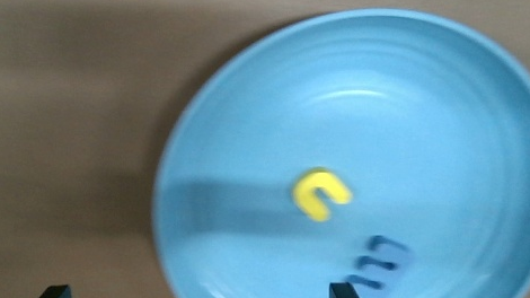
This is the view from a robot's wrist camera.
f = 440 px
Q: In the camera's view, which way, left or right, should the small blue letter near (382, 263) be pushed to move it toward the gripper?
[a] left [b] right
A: [a] left
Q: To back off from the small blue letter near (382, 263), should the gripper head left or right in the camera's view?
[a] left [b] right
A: [a] left
